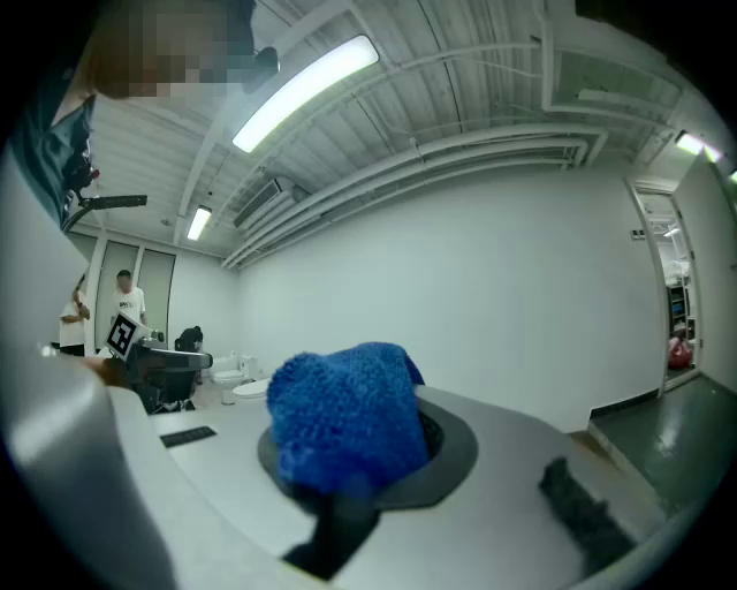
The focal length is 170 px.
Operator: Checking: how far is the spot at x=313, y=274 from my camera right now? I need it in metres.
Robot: 2.18
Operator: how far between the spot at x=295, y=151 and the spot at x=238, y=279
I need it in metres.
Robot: 3.47
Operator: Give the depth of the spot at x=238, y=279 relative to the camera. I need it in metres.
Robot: 3.53
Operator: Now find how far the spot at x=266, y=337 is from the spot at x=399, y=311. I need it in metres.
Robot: 2.41
